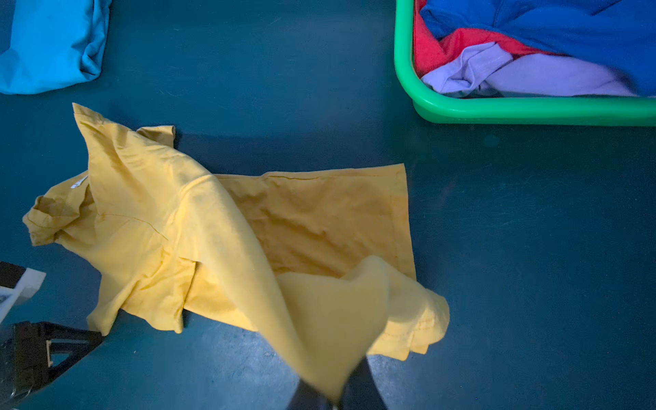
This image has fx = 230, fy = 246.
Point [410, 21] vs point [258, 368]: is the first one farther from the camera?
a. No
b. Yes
a.
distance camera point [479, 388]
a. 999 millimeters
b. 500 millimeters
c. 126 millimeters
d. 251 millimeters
d.
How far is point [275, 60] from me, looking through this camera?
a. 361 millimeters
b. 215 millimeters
a.
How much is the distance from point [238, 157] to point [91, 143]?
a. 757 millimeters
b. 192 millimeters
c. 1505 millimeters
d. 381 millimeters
b.
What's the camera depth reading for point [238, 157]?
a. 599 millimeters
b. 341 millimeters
b.
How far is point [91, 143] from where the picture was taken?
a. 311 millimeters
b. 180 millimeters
a.
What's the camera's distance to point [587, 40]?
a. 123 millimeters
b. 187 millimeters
b.
